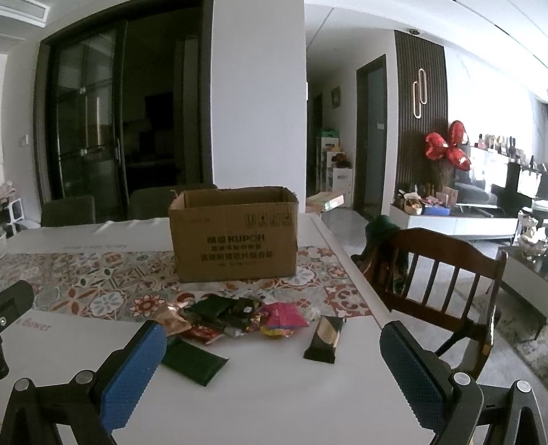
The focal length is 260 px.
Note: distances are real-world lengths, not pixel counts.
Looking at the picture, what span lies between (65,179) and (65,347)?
6.635ft

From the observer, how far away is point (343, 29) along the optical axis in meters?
2.371

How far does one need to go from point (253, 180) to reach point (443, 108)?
2.316 metres

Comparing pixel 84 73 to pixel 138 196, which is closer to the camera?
pixel 138 196

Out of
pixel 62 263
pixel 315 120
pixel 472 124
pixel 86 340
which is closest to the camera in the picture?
pixel 86 340

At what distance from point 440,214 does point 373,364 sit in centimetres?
246.2

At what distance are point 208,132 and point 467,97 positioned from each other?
9.643ft

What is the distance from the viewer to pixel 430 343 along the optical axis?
1201 millimetres

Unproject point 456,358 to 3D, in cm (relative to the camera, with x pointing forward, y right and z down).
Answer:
(103.4, 102.0, 72.4)

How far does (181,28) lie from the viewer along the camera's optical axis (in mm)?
1460

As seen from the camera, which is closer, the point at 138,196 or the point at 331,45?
the point at 138,196

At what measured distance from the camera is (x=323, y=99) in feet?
15.063

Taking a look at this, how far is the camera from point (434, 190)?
2.436m

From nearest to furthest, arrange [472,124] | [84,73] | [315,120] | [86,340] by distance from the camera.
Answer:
[86,340]
[84,73]
[472,124]
[315,120]

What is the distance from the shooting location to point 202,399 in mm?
237

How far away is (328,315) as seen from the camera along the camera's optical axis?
1.282 ft

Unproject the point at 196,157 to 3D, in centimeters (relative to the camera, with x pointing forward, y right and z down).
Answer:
(170.0, -52.8, -45.3)

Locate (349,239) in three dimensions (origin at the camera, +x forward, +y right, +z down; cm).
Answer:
(268.1, 80.3, 17.2)

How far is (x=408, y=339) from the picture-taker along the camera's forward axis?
0.081 metres

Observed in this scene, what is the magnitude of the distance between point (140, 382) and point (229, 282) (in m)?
0.422

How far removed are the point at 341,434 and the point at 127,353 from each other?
9.48 inches

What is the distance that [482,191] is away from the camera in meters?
2.524

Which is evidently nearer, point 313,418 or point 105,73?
point 313,418
